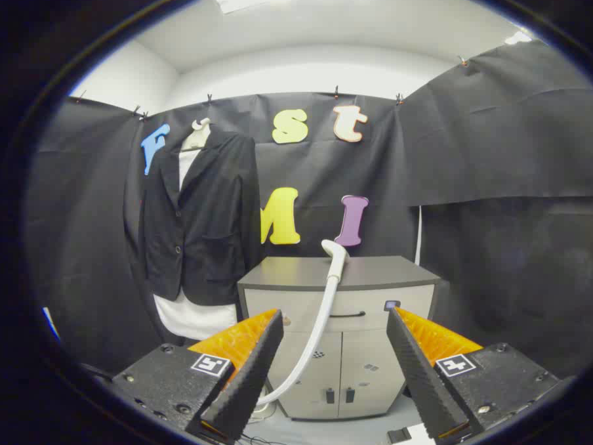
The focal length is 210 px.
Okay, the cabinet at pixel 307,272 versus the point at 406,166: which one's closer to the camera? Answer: cabinet at pixel 307,272
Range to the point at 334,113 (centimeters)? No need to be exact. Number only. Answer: 105
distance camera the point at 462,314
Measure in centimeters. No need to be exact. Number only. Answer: 60
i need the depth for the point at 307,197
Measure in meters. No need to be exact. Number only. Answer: 1.07
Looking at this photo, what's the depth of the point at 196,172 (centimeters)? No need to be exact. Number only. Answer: 61
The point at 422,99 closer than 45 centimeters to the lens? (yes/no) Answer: no
